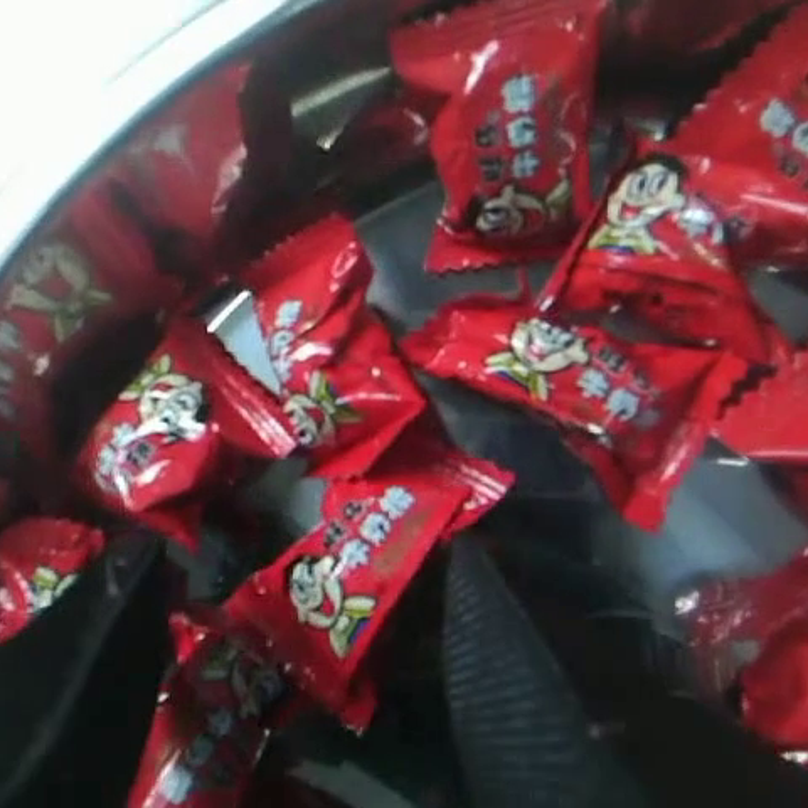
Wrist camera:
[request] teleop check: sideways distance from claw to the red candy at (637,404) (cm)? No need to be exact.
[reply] Looks like 5 centimetres right.
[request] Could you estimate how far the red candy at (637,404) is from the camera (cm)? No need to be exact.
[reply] 11 centimetres from the camera.
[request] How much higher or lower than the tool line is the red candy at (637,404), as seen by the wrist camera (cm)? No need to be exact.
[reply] Around 3 centimetres up, I think.
